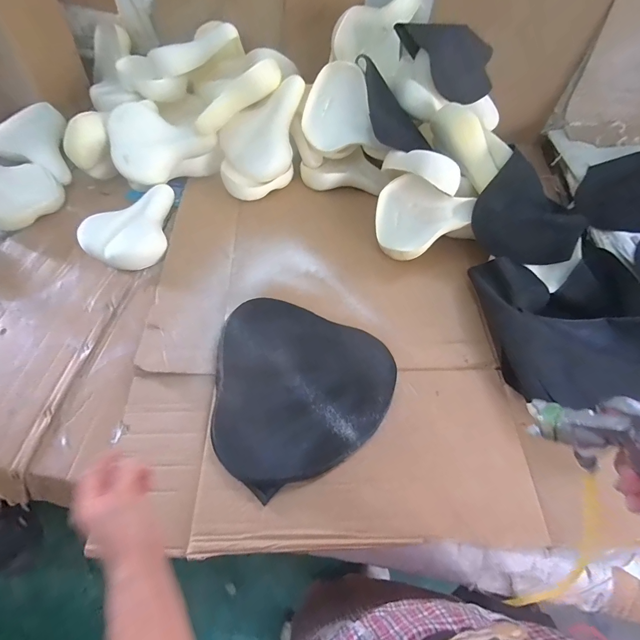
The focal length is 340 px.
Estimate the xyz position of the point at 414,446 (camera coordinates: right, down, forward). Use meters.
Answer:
(0.167, 0.223, 0.605)

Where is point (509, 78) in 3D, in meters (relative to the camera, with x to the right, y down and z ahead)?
(0.567, -0.722, 1.024)

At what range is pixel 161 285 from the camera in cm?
74.8

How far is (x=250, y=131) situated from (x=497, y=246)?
2.021 feet

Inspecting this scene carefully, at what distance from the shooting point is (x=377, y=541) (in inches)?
20.50

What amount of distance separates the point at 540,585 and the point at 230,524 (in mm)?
473

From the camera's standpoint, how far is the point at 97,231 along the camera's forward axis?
76.4 centimetres

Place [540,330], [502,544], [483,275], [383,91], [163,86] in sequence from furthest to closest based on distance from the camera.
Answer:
[163,86] > [383,91] > [483,275] > [540,330] > [502,544]

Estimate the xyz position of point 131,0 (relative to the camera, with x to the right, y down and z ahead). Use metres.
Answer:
(-0.540, -0.914, 0.979)

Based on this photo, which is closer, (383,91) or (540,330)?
(540,330)

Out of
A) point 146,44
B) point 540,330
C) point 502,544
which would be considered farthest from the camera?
point 146,44

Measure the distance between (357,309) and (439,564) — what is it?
0.454 m

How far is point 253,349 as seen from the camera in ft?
2.103

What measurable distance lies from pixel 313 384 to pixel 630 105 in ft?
3.684

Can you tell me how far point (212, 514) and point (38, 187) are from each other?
856 mm

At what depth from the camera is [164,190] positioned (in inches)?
32.87

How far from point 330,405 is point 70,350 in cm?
52.2

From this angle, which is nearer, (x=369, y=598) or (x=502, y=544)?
(x=502, y=544)

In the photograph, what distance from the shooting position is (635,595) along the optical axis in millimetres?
509

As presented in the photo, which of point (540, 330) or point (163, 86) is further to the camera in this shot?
point (163, 86)

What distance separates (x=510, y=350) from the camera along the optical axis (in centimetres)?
64.7

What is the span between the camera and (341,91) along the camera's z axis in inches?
30.07

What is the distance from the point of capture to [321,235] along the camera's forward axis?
842mm
